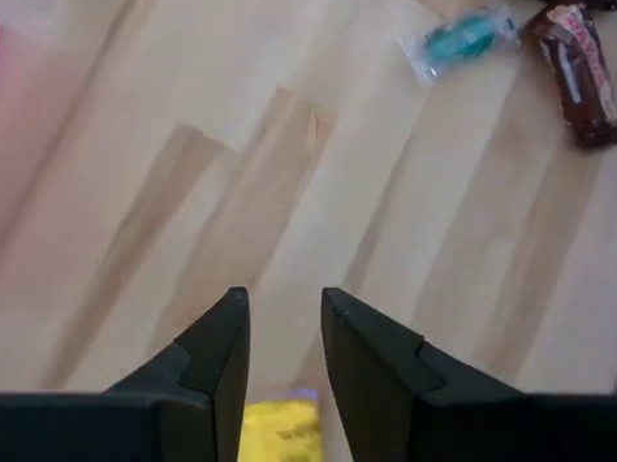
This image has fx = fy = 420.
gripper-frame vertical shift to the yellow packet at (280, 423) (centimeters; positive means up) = -12
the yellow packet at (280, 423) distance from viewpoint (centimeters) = 23
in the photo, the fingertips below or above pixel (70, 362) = above
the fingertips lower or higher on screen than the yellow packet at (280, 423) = higher
